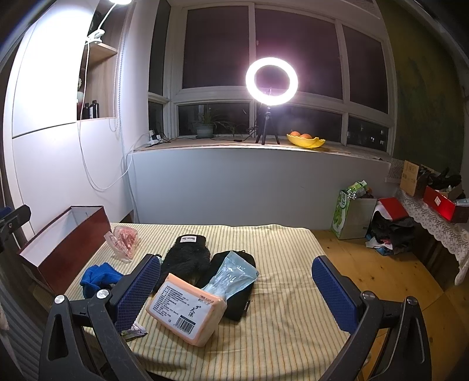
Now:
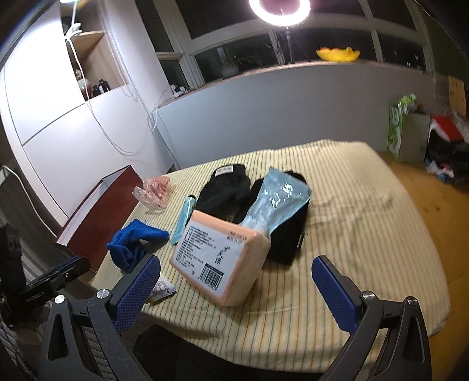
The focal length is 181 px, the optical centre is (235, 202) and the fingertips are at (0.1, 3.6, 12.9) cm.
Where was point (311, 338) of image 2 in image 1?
[256, 369]
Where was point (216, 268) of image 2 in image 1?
[189, 319]
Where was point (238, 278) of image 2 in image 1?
[205, 328]
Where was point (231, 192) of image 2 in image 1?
[194, 262]
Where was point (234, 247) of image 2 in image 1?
[204, 306]
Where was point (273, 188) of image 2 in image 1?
[231, 267]
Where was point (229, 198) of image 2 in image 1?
[194, 267]
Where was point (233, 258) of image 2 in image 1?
[202, 314]
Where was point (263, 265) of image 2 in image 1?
[220, 320]
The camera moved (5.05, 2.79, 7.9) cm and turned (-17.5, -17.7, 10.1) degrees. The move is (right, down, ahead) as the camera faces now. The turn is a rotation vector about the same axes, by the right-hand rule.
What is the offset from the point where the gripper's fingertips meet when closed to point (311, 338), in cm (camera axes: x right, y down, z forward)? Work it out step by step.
Match in image 1: (256, 369)
Lens distortion: too large to triangulate
Estimated depth: about 12.9 cm
Right of the camera: about 7.4 cm
Down from the camera: about 13.3 cm
Offset = (right, down, depth) - fingertips = (7.4, 13.3, 12.9) - (0.1, 3.6, 12.9) = (7.3, 9.7, 0.0) cm
Is that point where the fingertips would close? no
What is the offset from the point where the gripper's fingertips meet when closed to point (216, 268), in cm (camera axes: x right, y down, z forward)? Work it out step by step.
Match in image 1: (189, 319)
Lens distortion: too large to triangulate
Estimated depth: about 17.3 cm
Right of the camera: about -1.9 cm
Down from the camera: about 6.6 cm
Offset = (right, down, depth) - fingertips = (-1.9, 6.6, 17.3) - (0.1, 3.6, 12.9) = (-2.0, 3.0, 4.4) cm
Is that point where the fingertips would close? no
